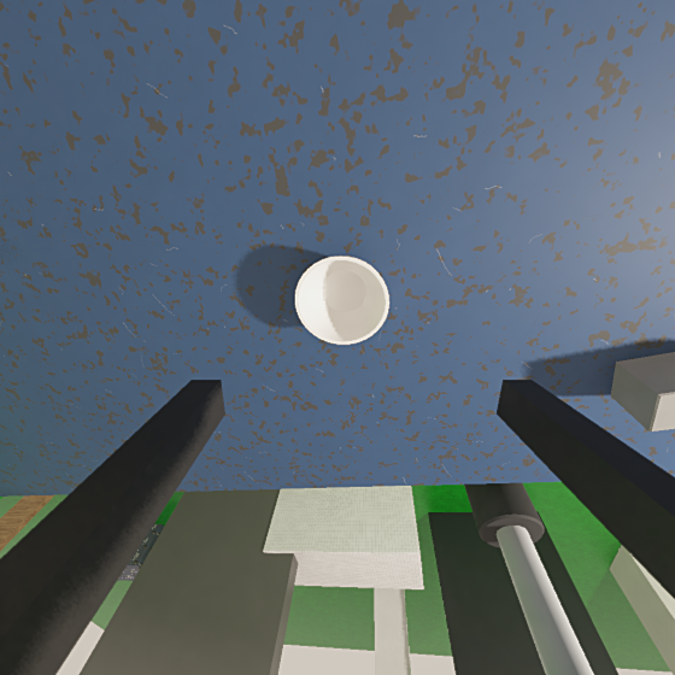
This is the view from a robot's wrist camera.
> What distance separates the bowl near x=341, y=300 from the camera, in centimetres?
29.3 cm
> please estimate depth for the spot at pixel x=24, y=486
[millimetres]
539 mm
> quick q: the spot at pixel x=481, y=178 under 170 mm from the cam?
nope
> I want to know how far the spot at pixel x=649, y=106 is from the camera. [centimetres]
20.3 cm
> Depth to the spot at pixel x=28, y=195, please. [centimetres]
27.5 cm
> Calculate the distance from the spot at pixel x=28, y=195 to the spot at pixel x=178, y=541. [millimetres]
2048 mm
